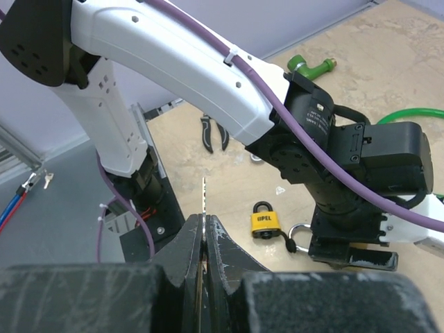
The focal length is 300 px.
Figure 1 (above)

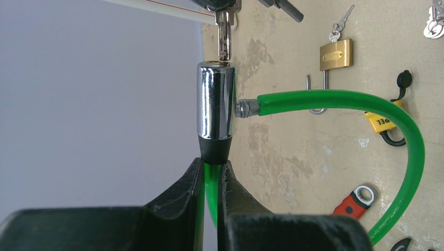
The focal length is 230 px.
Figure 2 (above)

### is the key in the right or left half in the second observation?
Right

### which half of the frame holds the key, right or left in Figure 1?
Left

